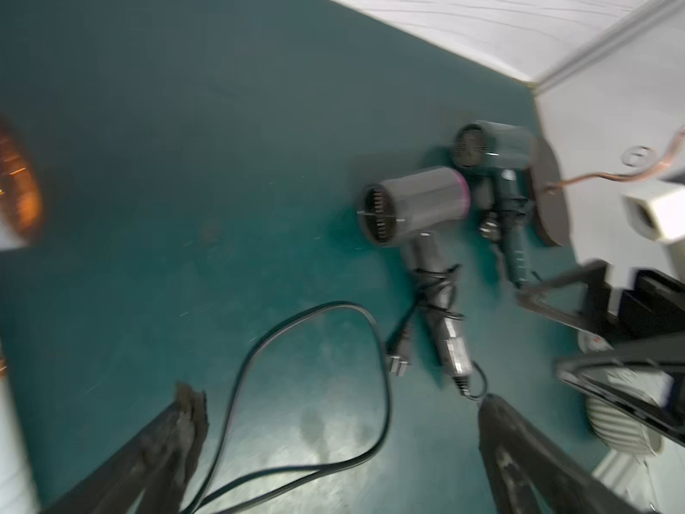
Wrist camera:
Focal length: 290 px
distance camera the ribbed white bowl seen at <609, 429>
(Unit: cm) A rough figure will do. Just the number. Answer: 49
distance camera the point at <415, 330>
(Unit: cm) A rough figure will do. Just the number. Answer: 36
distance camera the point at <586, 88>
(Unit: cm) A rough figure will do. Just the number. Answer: 62
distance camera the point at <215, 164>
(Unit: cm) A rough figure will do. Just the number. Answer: 27
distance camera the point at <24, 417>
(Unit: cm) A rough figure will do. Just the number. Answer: 18
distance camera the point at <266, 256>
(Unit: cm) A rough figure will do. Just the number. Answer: 28
